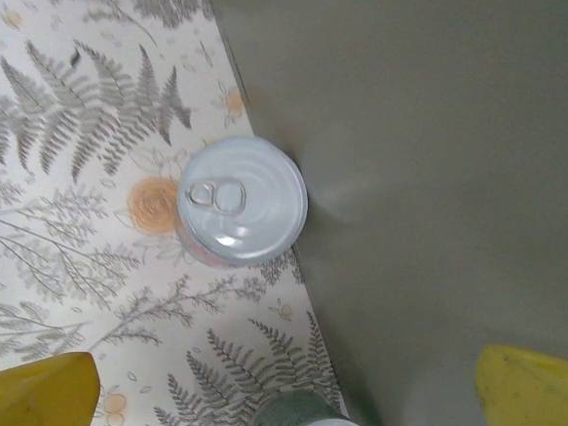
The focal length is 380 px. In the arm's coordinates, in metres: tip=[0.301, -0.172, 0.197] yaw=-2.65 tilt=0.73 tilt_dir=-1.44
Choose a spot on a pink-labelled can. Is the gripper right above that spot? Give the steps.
Pink-labelled can: pixel (242, 199)
Going straight down, the gripper lands at: (206, 333)
Offset right in the image ≈ 0.010 m
Offset up in the image ≈ 0.076 m
Image right, in the arm's axes = (cos(yaw), sin(yaw)) = (cos(-2.65), sin(-2.65)) = (-0.882, -0.472)
Image up, in the arm's axes = (-sin(yaw), cos(yaw)) = (0.472, -0.882)
Move = offset right * image right + offset up * image up = 0.010 * (-0.882, -0.472) + 0.076 * (0.472, -0.882) = (0.027, -0.072) m
New position = tip + move = (0.301, -0.172) + (0.027, -0.072) = (0.328, -0.244) m
Distance to move = sqrt(0.027^2 + (-0.072)^2) = 0.077 m
Lined up (within 0.02 m)? 0.077 >= 0.02, so no
